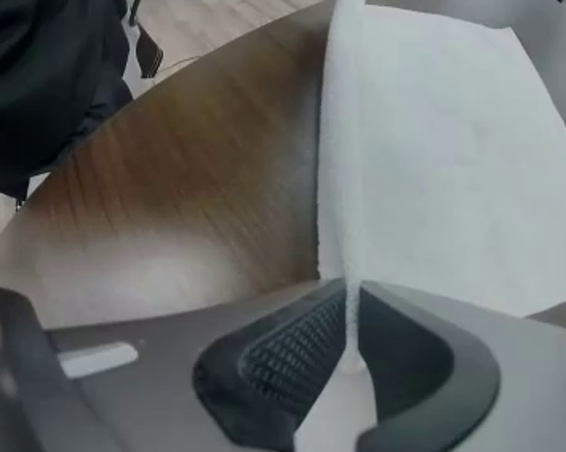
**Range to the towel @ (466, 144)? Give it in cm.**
About 13.4 cm.

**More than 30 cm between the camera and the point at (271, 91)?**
Nope

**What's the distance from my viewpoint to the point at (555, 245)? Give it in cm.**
The depth is 10.8 cm.

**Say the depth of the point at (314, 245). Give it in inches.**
Approximately 5.5 in.

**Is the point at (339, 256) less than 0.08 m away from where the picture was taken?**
Nope

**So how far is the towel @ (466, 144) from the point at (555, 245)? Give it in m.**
About 0.107 m.

